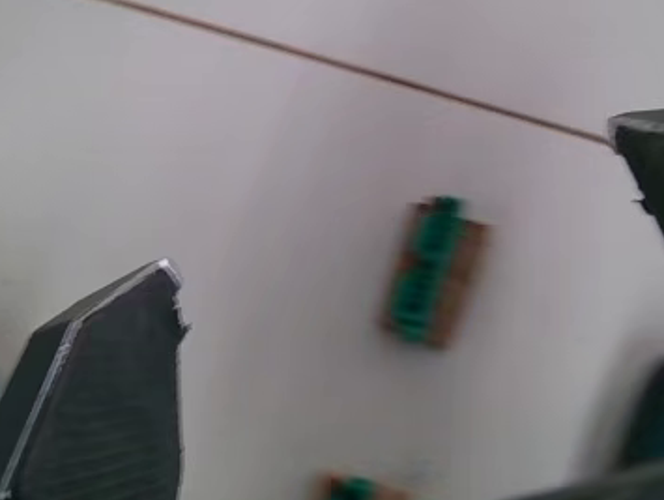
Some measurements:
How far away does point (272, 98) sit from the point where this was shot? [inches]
Maybe 10.1 in.
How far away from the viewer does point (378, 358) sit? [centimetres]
About 22.2 cm from the camera.
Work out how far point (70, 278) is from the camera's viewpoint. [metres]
Somewhere near 0.230 m.
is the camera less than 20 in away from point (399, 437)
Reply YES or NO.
YES
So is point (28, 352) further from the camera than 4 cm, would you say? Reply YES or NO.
YES
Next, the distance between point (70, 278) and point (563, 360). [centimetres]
They're about 15.4 cm apart.
